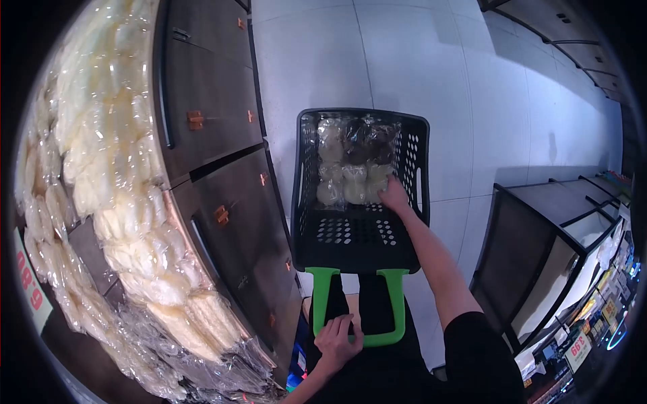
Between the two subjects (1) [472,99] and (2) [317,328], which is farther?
(1) [472,99]

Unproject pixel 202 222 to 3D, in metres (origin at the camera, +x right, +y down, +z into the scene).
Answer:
(-0.327, 0.034, 0.452)

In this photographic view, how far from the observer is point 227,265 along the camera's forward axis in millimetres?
527

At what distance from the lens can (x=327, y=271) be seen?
55.8 centimetres

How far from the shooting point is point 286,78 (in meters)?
0.91

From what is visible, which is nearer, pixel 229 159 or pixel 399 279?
pixel 399 279

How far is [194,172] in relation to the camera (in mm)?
436

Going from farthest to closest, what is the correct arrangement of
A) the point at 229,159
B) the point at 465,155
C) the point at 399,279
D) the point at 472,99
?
the point at 465,155 > the point at 472,99 > the point at 229,159 > the point at 399,279

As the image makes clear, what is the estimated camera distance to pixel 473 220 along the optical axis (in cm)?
116.6

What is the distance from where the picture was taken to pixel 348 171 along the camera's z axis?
2.769ft

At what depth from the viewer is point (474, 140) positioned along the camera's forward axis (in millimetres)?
958

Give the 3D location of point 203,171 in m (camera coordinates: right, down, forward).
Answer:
(-0.349, -0.102, 0.484)

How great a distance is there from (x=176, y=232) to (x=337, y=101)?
0.91 metres

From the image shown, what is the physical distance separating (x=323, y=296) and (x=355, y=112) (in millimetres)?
644

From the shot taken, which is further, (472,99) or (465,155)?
(465,155)

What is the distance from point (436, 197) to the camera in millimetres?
1181

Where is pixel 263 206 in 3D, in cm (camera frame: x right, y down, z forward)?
(-30.1, -1.2, 89.0)

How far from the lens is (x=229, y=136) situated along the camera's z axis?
60.8 centimetres

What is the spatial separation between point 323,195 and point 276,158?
415 mm

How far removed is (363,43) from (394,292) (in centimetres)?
109.1

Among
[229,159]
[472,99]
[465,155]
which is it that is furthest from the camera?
[465,155]

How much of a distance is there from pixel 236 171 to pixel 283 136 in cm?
44.4

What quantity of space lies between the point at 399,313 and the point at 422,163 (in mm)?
422
